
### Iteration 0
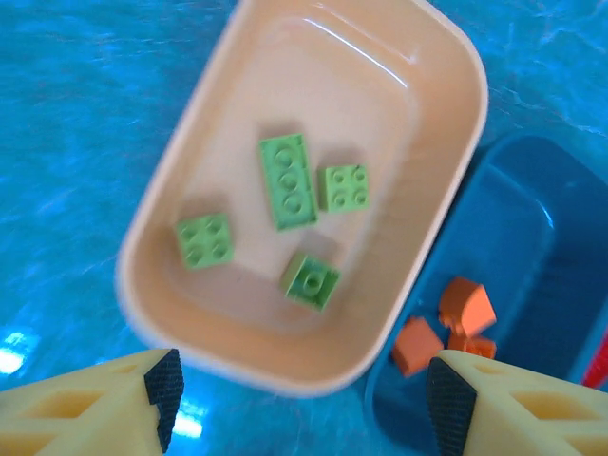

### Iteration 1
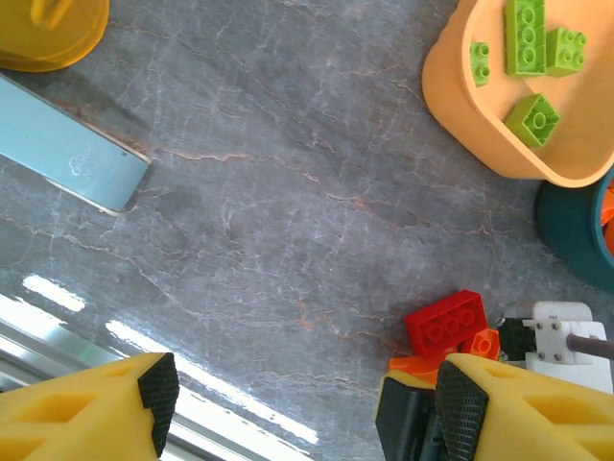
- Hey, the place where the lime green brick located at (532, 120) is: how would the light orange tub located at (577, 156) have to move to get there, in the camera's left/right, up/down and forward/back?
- left: 34 mm / up: 30 mm / forward: 5 mm
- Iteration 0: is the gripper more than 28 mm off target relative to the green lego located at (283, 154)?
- nope
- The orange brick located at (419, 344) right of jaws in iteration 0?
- yep
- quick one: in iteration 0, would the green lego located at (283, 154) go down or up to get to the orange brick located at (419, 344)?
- down
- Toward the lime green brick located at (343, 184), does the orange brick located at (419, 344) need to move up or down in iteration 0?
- up
